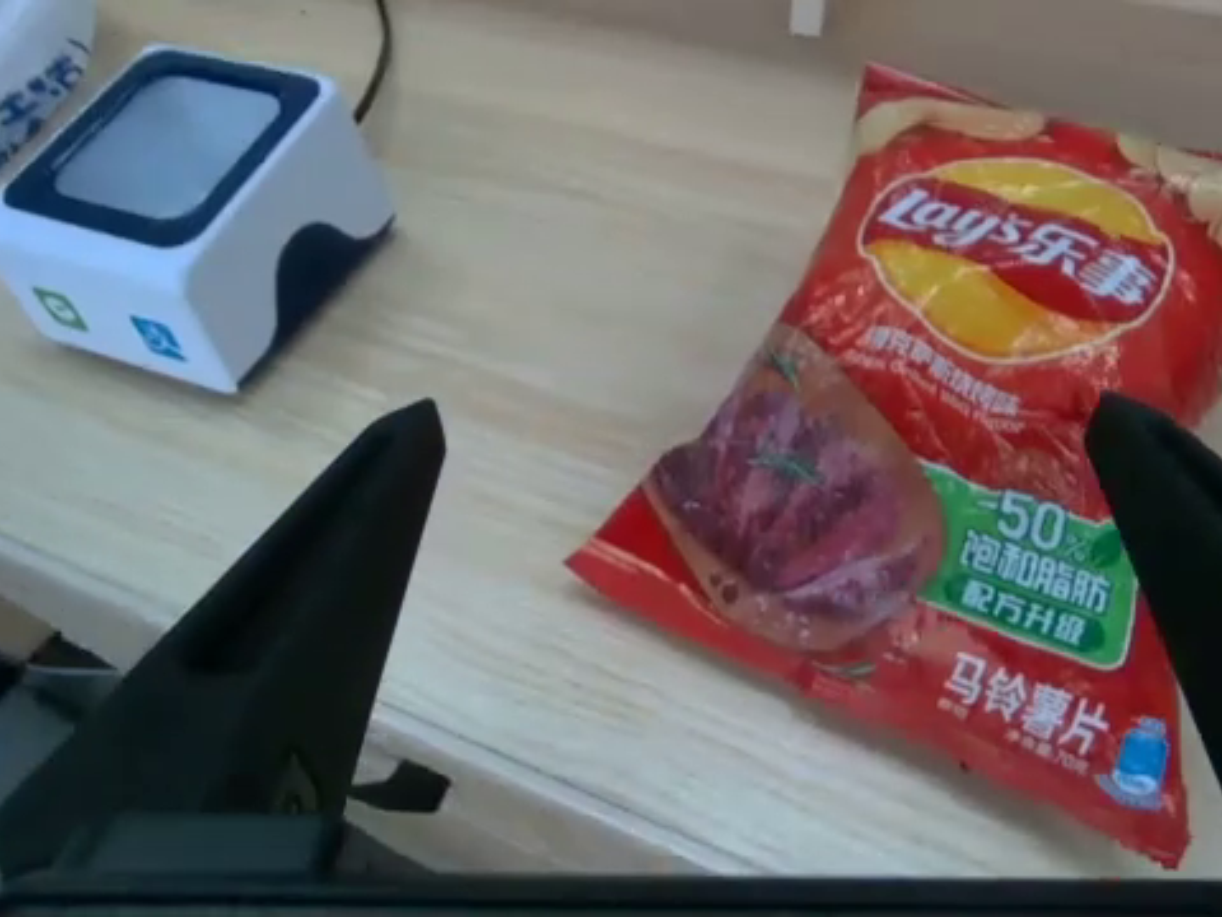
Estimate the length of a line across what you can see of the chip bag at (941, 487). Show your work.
Real size ≈ 19.1 cm
Opposite edges: (873, 719), (1050, 118)
Size in the image = sqrt((1050 - 873)^2 + (719 - 118)^2) = 627 px
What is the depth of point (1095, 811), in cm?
20.6
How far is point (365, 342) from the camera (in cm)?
33.7
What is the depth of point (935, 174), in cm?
25.1
